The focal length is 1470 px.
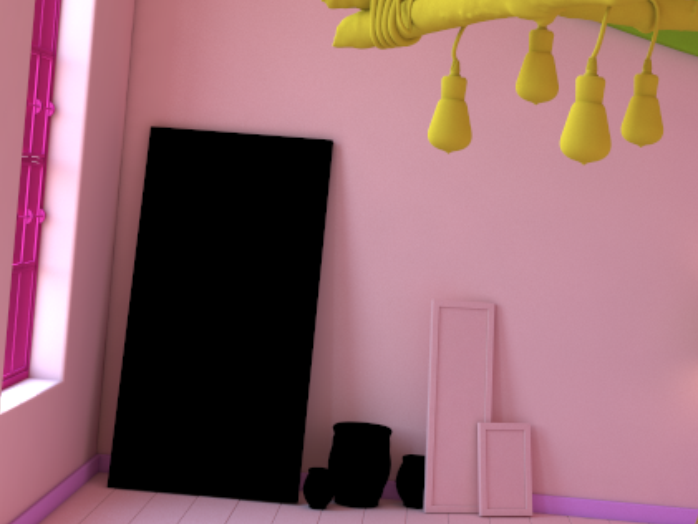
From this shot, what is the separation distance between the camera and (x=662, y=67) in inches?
357

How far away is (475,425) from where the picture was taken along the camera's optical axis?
909cm

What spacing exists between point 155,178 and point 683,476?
12.4ft

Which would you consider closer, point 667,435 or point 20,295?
point 20,295

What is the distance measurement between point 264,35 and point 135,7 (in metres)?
0.84

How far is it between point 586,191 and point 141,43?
294 cm

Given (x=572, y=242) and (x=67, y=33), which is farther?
(x=572, y=242)

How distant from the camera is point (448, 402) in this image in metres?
9.05

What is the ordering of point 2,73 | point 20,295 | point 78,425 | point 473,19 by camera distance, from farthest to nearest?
point 78,425, point 20,295, point 2,73, point 473,19

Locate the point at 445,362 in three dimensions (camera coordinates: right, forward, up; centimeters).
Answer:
(59, 905, -61)

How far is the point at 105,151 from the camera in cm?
879

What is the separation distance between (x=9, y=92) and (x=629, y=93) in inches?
161

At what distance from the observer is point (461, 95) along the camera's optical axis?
3.34m

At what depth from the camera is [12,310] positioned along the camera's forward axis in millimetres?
7927

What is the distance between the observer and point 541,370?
30.2 feet

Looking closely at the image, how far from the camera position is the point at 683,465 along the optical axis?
362 inches

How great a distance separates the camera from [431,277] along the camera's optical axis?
30.2ft

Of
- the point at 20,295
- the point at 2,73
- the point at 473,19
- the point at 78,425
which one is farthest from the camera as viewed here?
the point at 78,425

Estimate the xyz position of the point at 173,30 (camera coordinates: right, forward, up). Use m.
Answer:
(-1.11, 9.23, 1.46)

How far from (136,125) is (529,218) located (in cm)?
254

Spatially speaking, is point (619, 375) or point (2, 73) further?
point (619, 375)

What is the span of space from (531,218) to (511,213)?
13cm

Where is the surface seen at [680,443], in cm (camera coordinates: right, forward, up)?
(206, 918, -112)
